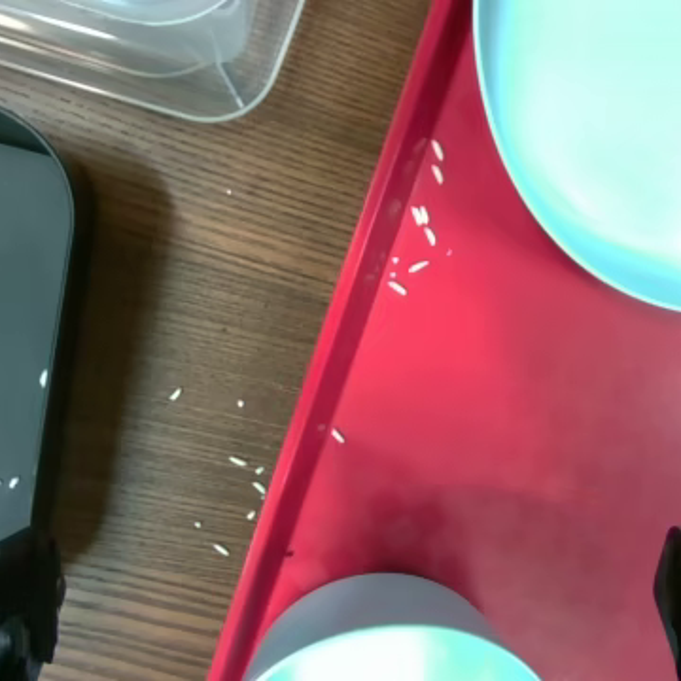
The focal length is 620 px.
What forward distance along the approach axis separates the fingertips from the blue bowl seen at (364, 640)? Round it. 6 cm.
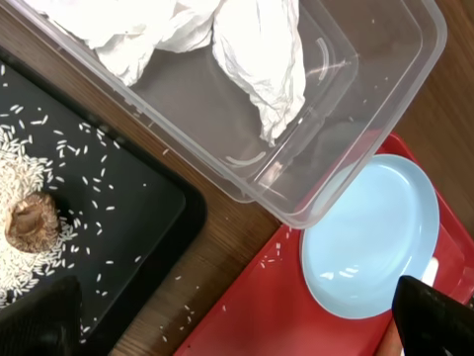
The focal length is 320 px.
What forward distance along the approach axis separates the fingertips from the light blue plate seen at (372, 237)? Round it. 23 cm.
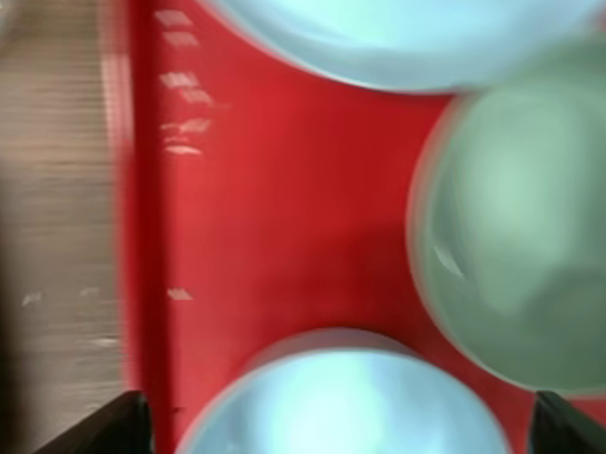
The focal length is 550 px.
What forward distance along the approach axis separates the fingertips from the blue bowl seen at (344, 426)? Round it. 10 cm.
